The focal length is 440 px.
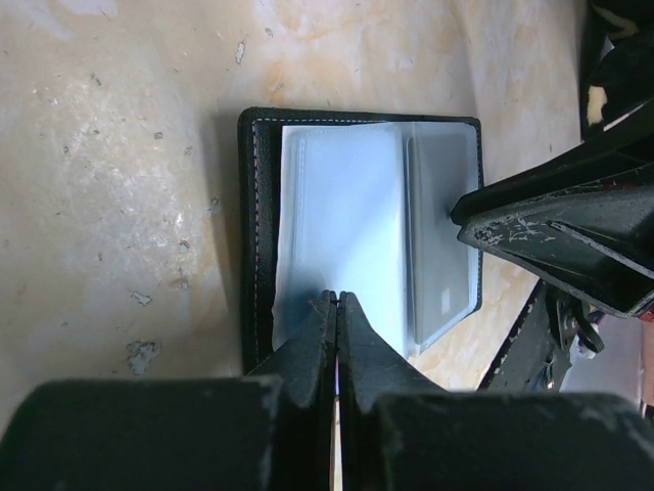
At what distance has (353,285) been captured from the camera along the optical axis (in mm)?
157

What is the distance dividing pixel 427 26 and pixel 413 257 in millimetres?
101

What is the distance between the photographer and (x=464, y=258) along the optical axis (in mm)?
217

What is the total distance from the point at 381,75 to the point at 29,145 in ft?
0.401

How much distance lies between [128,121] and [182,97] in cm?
1.6

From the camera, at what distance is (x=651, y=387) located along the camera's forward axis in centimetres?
76.5

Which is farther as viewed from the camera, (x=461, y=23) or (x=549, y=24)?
(x=549, y=24)

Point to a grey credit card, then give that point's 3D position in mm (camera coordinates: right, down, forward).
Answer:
[440, 230], at (51, -7, 197)

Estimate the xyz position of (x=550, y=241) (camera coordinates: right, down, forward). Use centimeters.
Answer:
(9.2, -0.2, 17.9)

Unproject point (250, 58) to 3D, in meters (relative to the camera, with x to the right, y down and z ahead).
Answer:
(-0.022, -0.053, 0.126)

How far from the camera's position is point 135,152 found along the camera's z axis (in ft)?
0.345

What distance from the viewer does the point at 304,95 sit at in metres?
0.142

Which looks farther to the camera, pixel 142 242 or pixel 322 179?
pixel 322 179

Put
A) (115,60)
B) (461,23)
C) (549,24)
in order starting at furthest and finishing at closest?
(549,24), (461,23), (115,60)

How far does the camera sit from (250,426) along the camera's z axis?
3.2 centimetres

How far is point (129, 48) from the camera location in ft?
0.334

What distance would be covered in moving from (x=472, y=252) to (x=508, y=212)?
5.3 cm

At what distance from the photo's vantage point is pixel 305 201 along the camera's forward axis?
13.6 centimetres
